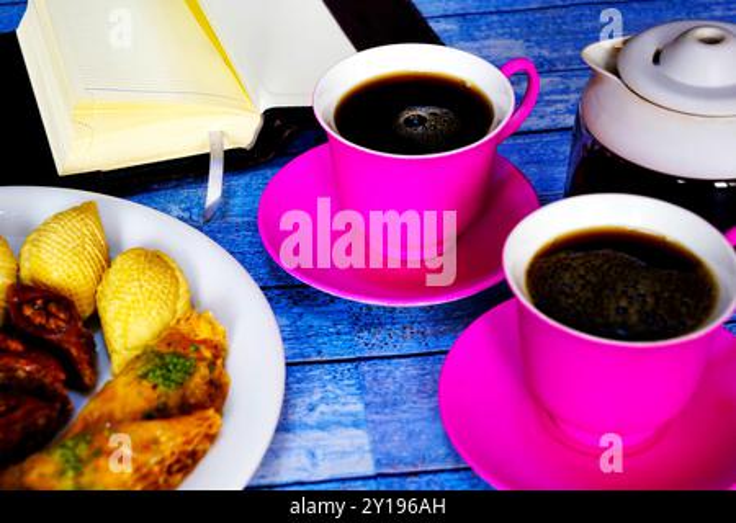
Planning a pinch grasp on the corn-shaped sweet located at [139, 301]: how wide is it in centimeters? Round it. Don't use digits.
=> four centimetres
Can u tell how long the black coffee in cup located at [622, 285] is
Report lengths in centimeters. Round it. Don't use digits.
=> eight centimetres
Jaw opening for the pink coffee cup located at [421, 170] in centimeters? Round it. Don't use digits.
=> nine centimetres
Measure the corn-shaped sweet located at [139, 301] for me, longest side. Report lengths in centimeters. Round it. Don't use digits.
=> six centimetres
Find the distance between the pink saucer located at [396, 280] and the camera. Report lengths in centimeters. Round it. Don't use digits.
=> sixty-five centimetres
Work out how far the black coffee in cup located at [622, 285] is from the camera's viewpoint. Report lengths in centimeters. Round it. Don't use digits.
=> fifty-six centimetres
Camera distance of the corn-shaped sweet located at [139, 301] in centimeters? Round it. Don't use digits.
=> sixty centimetres
